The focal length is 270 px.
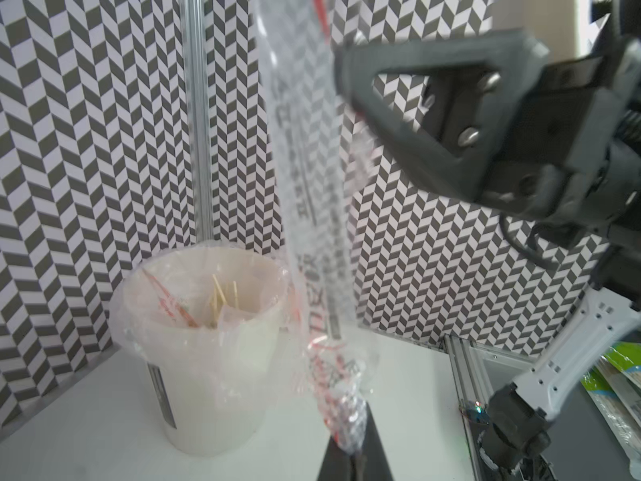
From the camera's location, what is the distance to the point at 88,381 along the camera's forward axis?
48.8 centimetres

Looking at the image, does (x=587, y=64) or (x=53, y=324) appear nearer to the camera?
(x=587, y=64)

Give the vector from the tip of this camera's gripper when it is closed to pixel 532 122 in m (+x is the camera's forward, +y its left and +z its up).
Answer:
(0.027, -0.088, 0.107)

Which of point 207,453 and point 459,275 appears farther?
point 459,275

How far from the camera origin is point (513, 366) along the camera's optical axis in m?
0.639

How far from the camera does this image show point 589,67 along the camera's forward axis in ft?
0.343

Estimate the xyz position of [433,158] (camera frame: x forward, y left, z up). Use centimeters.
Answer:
(12.1, -5.2, 3.5)

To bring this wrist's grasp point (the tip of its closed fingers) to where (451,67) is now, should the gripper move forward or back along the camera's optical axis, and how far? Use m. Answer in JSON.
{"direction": "forward", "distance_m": 0.021}

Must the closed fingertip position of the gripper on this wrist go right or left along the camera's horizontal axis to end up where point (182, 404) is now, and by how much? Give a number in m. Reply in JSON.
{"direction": "left", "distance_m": 0.185}

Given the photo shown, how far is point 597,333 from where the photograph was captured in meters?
0.341

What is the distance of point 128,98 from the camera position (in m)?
0.493

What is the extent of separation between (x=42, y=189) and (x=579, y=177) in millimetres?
574

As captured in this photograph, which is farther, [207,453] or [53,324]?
[53,324]

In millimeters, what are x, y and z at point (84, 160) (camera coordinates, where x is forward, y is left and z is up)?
(448, 356, 111)

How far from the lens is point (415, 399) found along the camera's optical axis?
52.9 cm

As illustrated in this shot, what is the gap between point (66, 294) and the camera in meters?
0.462

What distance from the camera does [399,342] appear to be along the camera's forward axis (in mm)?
656

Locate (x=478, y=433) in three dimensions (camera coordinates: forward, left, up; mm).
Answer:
(469, -301, -344)

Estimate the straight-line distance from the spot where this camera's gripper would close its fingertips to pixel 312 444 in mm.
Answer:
430

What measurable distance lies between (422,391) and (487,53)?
60.0cm

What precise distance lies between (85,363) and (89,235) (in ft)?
0.748

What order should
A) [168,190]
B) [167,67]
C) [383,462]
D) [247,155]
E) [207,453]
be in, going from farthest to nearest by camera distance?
[247,155] > [168,190] > [167,67] > [207,453] > [383,462]

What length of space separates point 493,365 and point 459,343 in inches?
3.55

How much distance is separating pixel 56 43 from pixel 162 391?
438 mm

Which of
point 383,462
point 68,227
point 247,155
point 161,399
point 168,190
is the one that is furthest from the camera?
point 247,155

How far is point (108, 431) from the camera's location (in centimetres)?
42.1

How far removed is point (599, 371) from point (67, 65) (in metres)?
1.135
